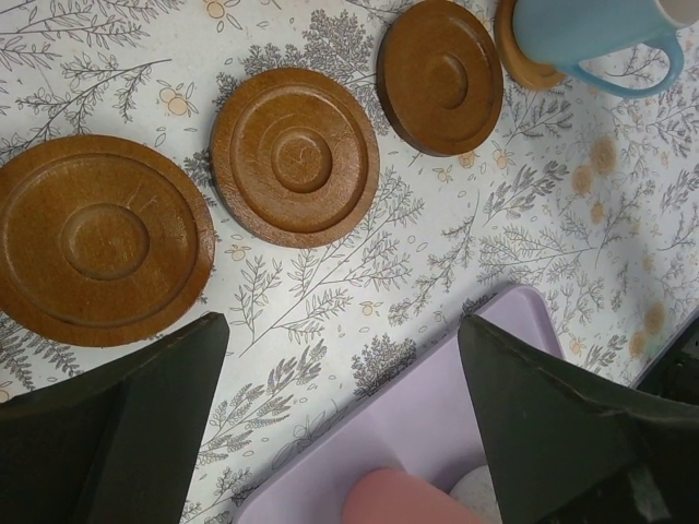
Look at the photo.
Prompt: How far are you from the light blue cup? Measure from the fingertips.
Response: Approximately 28.9 centimetres.

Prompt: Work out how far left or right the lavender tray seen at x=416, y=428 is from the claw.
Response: Right by 5.4 centimetres.

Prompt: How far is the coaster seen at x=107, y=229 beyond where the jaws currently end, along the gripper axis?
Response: Approximately 7.6 centimetres.

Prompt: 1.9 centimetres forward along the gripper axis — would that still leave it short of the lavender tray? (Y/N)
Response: Y.

